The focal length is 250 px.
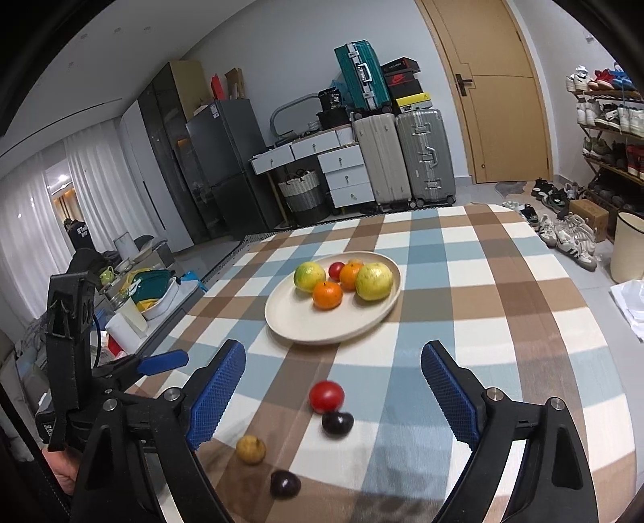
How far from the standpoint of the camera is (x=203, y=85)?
2.045 meters

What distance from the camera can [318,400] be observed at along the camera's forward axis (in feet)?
0.662

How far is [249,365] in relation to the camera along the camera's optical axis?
0.294 metres

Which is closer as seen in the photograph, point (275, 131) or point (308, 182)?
point (308, 182)

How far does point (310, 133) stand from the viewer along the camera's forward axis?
190.6 cm

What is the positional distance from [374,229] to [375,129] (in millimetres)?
1491

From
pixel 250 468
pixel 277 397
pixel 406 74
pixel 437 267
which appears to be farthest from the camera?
pixel 406 74

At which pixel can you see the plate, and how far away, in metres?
(306, 326), 0.328 metres

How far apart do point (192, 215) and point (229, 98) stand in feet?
5.259

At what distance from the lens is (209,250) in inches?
110.51

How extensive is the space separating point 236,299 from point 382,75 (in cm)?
196.2

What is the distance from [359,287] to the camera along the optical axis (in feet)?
1.032

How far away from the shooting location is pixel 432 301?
300mm

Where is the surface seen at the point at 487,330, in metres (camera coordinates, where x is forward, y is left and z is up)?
(0.230, -0.169, -0.056)

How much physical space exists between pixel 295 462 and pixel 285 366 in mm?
124

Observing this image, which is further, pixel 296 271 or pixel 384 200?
pixel 384 200

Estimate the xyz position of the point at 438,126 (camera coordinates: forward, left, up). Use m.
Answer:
(1.431, -0.756, 1.110)

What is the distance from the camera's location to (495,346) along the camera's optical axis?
0.210 metres
